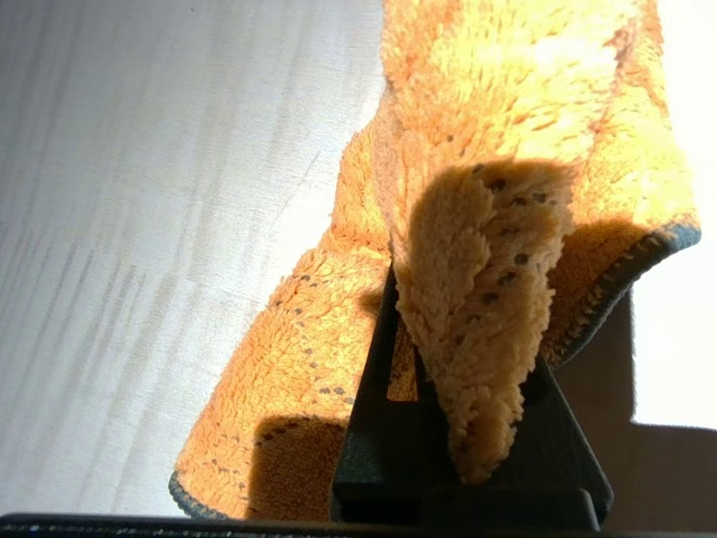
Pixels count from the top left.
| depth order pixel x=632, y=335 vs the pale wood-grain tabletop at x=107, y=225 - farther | pale wood-grain tabletop at x=107, y=225 |
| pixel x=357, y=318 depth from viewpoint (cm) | 11.8 |
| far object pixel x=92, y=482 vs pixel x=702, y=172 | pixel x=92, y=482 |
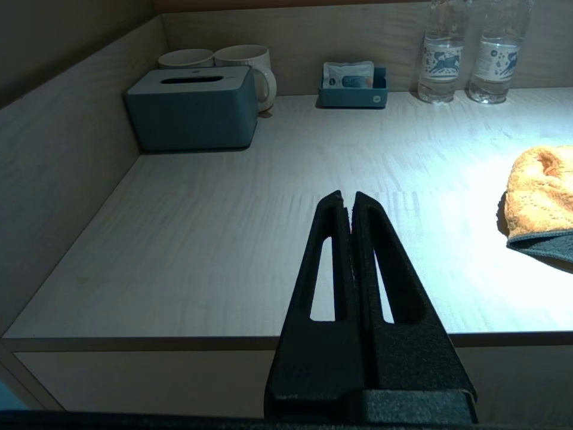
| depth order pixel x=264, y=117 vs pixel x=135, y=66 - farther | pixel x=264, y=117 |
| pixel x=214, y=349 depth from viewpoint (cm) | 32.6 |
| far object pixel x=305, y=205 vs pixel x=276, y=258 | pixel x=305, y=205 |
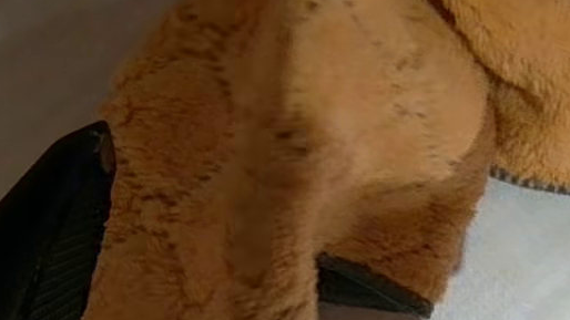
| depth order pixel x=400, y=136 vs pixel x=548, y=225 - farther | pixel x=548, y=225 |
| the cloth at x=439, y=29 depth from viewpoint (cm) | 15.4 |
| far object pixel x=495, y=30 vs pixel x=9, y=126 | pixel x=9, y=126 |
